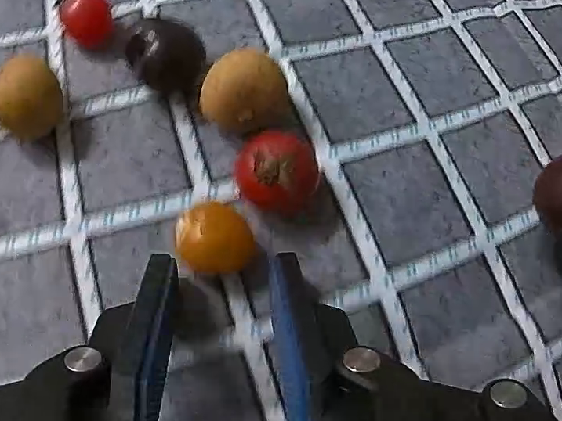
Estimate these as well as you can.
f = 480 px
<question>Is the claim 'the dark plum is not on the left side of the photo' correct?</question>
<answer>no</answer>
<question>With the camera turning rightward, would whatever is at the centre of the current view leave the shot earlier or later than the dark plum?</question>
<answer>later</answer>
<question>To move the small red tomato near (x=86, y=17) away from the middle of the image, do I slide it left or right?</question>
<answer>left</answer>
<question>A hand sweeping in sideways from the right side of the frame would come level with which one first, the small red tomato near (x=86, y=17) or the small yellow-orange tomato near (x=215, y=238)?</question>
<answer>the small yellow-orange tomato</answer>
